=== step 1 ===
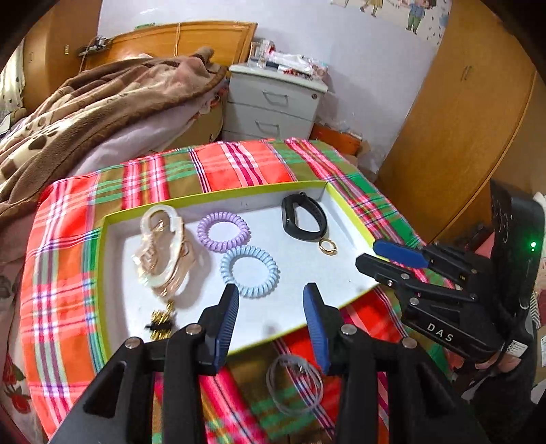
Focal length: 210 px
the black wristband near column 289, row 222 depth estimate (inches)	9.1
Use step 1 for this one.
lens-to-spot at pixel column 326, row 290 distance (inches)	8.1
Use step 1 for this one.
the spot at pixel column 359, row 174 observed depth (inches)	14.7
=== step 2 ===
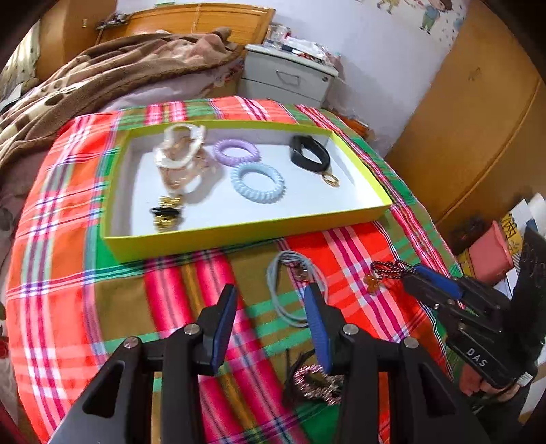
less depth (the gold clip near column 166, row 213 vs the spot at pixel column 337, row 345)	spot at pixel column 337, row 345
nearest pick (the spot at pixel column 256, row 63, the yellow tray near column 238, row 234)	yellow tray near column 238, row 234
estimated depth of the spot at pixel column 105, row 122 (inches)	8.3
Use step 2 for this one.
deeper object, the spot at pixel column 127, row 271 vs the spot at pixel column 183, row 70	spot at pixel column 183, row 70
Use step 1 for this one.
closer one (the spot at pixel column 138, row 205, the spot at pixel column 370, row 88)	spot at pixel column 138, row 205
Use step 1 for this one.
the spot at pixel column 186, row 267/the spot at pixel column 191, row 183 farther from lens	spot at pixel column 191, row 183
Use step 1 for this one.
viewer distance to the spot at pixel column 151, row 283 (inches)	5.3
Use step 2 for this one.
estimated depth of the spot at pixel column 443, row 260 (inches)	9.6
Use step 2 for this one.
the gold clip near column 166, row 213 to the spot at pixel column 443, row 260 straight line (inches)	14.6
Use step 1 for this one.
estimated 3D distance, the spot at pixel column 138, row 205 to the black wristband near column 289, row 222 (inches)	7.3
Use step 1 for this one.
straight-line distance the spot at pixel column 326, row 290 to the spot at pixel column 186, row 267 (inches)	5.5
